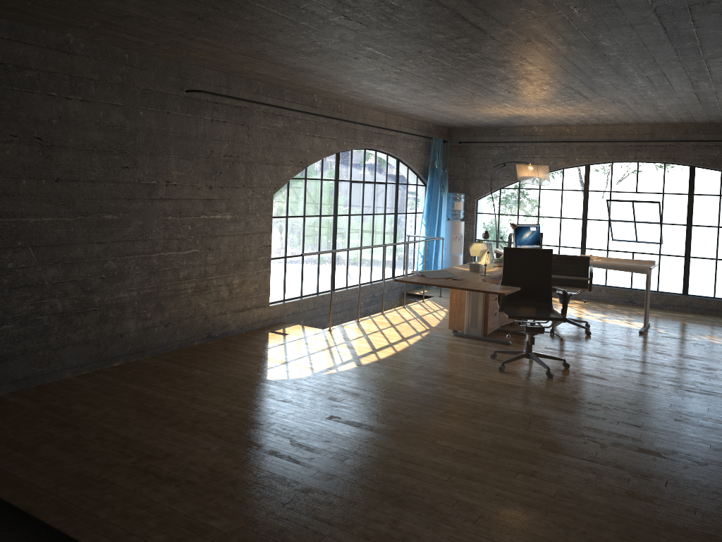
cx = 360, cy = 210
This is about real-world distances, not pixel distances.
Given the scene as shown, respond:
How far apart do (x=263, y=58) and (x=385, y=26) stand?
1510 mm

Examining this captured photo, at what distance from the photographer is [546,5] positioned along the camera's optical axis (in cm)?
337

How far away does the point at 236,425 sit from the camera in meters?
3.84

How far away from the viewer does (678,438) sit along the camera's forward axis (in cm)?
390

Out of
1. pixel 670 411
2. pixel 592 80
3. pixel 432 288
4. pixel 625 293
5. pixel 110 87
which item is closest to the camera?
pixel 670 411

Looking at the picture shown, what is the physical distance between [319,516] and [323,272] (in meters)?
19.8

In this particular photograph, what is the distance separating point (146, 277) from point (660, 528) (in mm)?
4030

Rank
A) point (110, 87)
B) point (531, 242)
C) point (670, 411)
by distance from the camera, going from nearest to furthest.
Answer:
point (670, 411)
point (110, 87)
point (531, 242)

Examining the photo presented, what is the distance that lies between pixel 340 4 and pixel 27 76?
2.30 m

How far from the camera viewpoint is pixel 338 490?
307 cm

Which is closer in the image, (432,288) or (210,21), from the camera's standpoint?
(210,21)

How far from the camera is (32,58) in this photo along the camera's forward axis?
428 cm

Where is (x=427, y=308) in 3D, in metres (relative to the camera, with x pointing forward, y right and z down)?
(7.92, 0.85, 1.24)

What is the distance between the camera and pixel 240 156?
19.9 ft

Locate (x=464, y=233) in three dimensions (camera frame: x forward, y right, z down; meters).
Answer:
(10.02, 1.67, 0.37)

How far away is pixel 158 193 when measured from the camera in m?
5.25

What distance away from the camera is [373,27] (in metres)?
3.96

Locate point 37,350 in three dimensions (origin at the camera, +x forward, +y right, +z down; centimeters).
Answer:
(441, -230, 99)

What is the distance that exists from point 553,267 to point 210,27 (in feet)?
14.8

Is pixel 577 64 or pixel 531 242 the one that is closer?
pixel 577 64

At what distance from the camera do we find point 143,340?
5191mm

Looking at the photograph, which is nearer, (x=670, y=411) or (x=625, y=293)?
(x=670, y=411)

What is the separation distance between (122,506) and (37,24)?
10.4 feet
